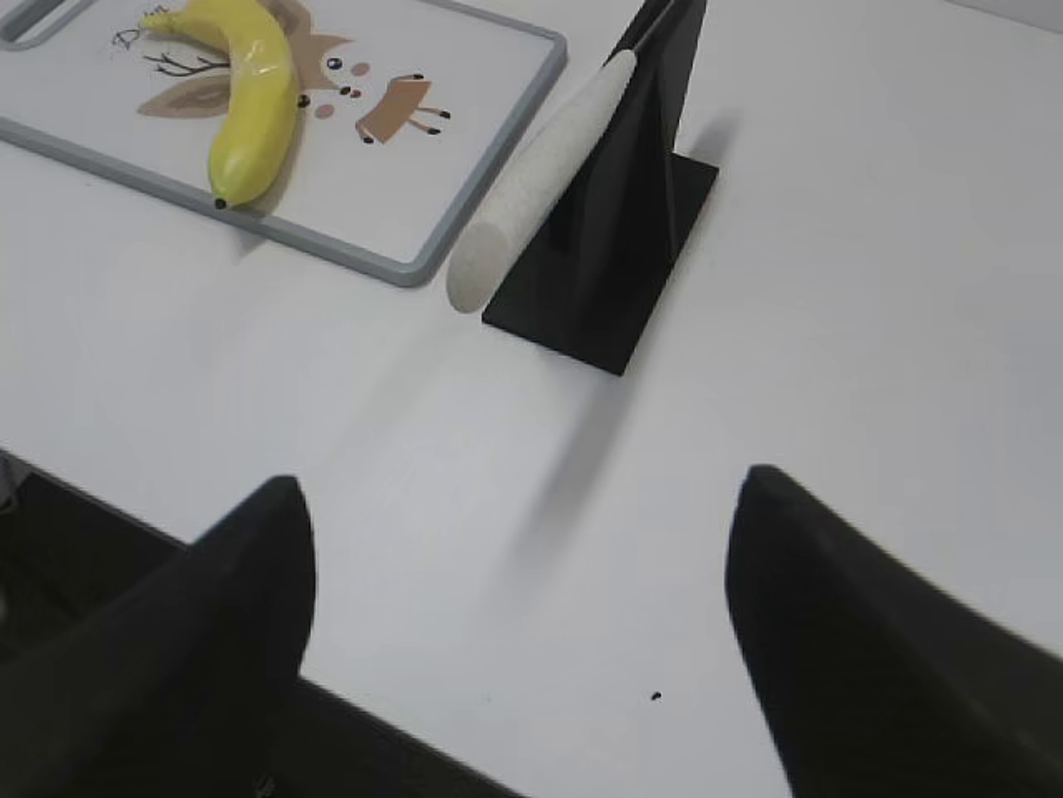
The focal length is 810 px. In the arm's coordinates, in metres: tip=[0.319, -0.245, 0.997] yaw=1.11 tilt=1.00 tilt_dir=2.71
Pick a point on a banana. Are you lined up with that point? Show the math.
Banana: at (249, 150)
Going straight down, the gripper lands at: (543, 756)
Offset right in the image ≈ -0.146 m
Offset up in the image ≈ 0.286 m
Image right, in the arm's axes = (cos(yaw), sin(yaw)) = (cos(1.11), sin(1.11)) = (0.445, 0.896)
Image up, in the arm's axes = (-sin(yaw), cos(yaw)) = (-0.896, 0.445)
Move = offset right × image right + offset up × image up = -0.146 × (0.445, 0.896) + 0.286 × (-0.896, 0.445) = (-0.321, -0.004) m
New position = tip + move = (0.319, -0.245) + (-0.321, -0.004) = (-0.002, -0.249) m
Length of the move = √((-0.321)² + (-0.004)²) = 0.321 m
Lined up (within 0.02 m)? 0.321 ≥ 0.02, so no
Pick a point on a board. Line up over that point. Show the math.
Board: at (422, 90)
Going straight down, the gripper lands at: (543, 756)
Offset right in the image ≈ -0.065 m
Offset up in the image ≈ 0.369 m
Image right, in the arm's axes = (cos(yaw), sin(yaw)) = (cos(1.11), sin(1.11)) = (0.445, 0.896)
Image up, in the arm's axes = (-sin(yaw), cos(yaw)) = (-0.896, 0.445)
Move = offset right × image right + offset up × image up = -0.065 × (0.445, 0.896) + 0.369 × (-0.896, 0.445) = (-0.360, 0.106) m
New position = tip + move = (0.319, -0.245) + (-0.360, 0.106) = (-0.041, -0.139) m
Length of the move = √((-0.360)² + 0.106²) = 0.375 m
Lined up before the move (within 0.02 m)? 0.375 ≥ 0.02, so no
